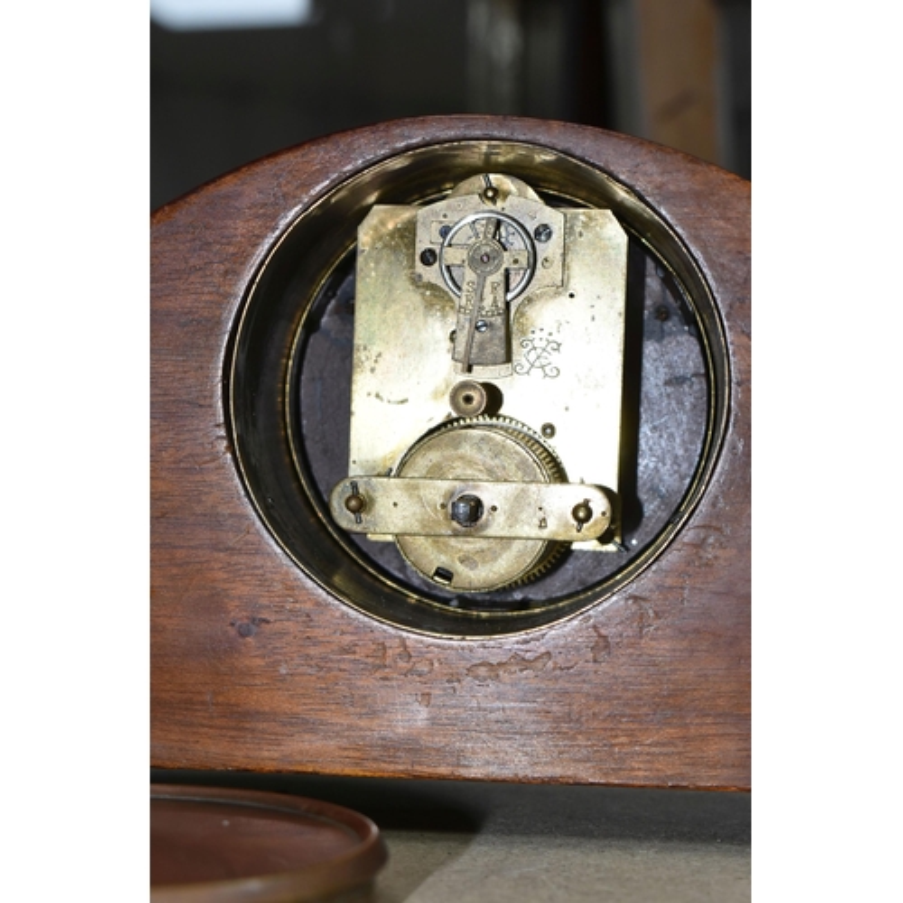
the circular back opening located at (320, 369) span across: 0.10 metres
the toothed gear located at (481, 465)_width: 0.03 metres
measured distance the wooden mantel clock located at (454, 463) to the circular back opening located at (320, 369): 0.05 metres
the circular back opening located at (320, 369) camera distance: 0.46 metres
